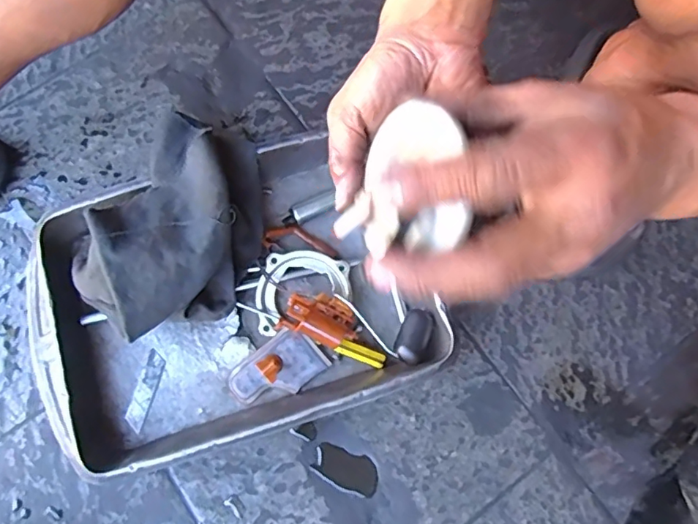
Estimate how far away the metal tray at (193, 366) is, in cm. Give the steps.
Edges: (48, 423), (445, 306)
Actual size ≈ 38.5 cm
Size in pixels = √((445 − 48)² + (423 − 306)²) = 414 px
Focal length ≈ 520 px
Depth = focal length × actual size / size in pixels = 520 × 38.5 / 414 = 48.4 cm
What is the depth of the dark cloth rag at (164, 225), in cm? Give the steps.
Edges: (168, 111), (166, 320)
Actual size ≈ 19.0 cm
Size in pixels = √((168 − 166)² + (320 − 111)²) = 209 px
Depth = focal length × actual size / size in pixels = 520 × 19.0 / 209 = 47.3 cm
